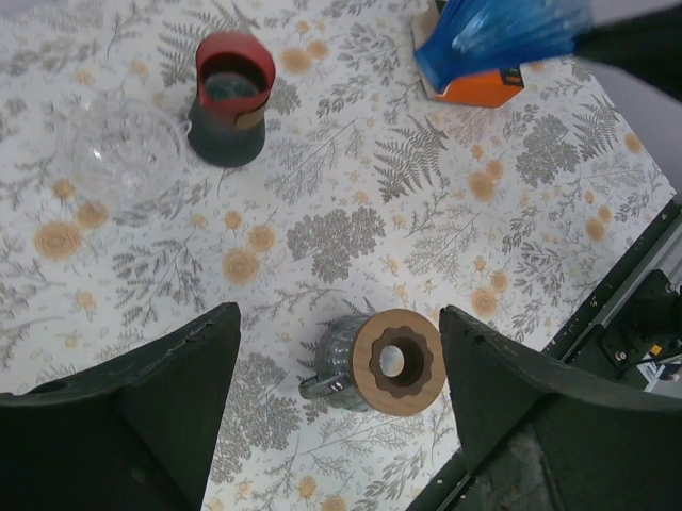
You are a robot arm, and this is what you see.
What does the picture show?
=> A gripper's dark fingers hover over a floral-patterned surface holding a glass mug with a wooden ring on it, a red and dark cup, a clear glass dish and an orange box, with something blue and blurry at the top right.
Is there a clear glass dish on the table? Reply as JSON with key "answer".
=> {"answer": "yes"}
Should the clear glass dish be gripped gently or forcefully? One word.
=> Gently
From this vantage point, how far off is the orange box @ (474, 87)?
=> 581 millimeters
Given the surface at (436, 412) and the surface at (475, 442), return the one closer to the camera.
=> the surface at (475, 442)
